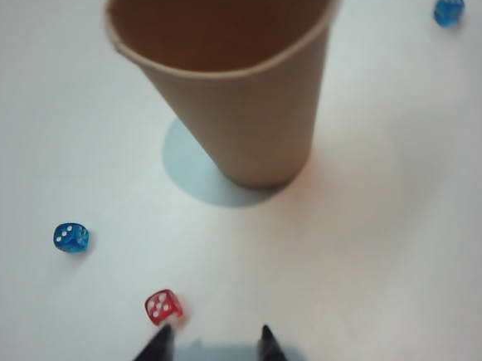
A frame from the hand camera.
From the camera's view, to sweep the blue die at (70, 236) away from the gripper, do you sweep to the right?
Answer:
no
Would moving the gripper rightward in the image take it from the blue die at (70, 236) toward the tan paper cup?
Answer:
yes
